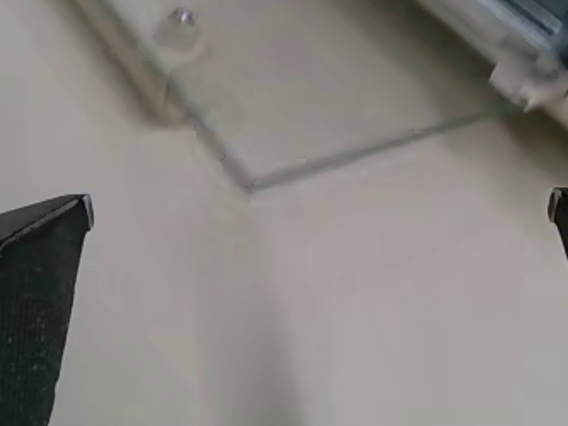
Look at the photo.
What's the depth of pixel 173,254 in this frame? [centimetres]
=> Maybe 20.3 centimetres.
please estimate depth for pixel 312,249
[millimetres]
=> Roughly 214 millimetres from the viewpoint.
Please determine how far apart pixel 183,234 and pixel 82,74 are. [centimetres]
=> Roughly 8.3 centimetres.
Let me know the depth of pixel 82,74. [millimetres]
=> 249 millimetres.
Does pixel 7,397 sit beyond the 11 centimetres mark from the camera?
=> no
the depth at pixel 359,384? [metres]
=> Roughly 0.185 metres from the viewpoint.
